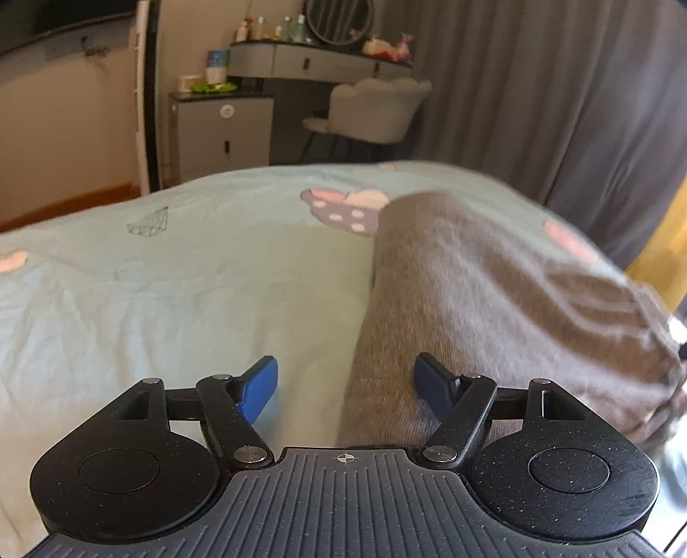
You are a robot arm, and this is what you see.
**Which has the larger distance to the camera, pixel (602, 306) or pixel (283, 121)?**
pixel (283, 121)

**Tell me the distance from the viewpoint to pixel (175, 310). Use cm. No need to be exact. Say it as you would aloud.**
twenty-two centimetres

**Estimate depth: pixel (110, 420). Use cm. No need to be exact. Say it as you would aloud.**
six centimetres

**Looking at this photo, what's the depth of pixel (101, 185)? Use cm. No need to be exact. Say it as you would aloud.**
one hundred twenty-two centimetres

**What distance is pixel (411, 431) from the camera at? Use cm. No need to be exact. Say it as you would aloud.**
fourteen centimetres

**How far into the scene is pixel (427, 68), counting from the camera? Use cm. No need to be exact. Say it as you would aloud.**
one hundred forty centimetres

